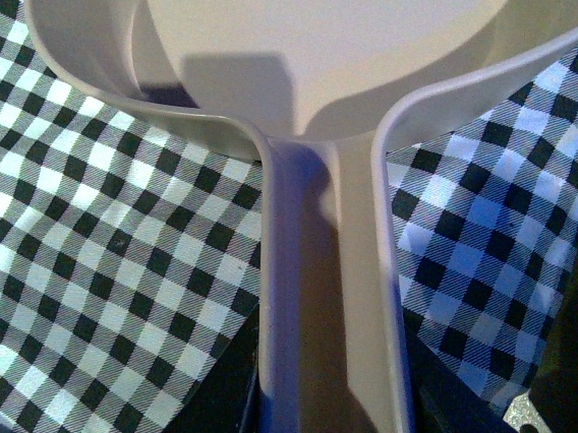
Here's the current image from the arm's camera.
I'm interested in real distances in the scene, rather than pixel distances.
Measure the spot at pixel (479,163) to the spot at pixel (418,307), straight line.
2.4 in
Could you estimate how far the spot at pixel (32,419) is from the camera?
6.4 in
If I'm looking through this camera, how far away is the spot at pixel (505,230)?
6.1 in
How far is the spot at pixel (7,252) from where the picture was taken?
7.2 in
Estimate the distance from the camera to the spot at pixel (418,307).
5.9 in
